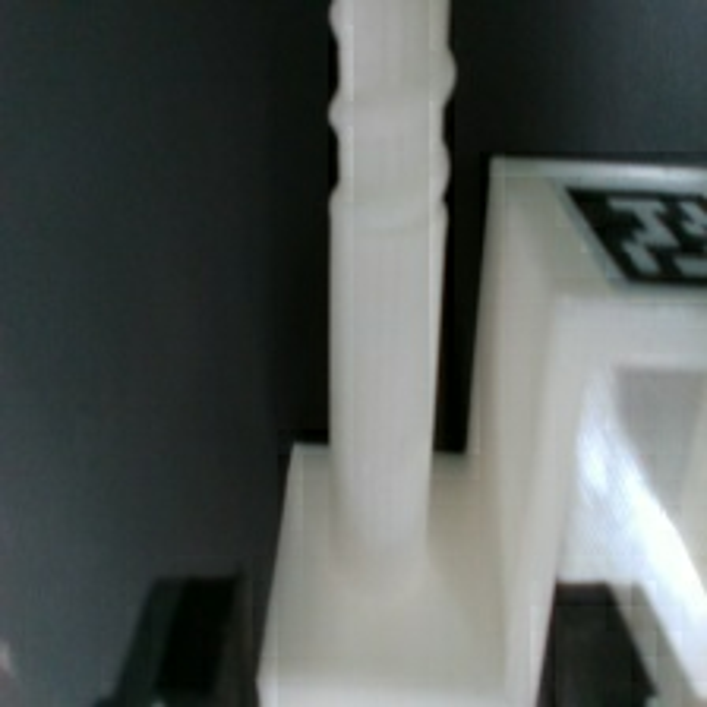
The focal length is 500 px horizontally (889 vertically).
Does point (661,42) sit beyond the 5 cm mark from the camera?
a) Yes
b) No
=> a
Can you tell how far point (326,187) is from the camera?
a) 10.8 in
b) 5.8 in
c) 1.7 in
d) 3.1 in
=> d
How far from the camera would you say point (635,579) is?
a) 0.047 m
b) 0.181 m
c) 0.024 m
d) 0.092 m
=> d
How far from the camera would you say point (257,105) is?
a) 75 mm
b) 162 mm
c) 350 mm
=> a
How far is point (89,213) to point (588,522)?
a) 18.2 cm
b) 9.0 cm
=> b
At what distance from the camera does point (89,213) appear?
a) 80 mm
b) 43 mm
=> a
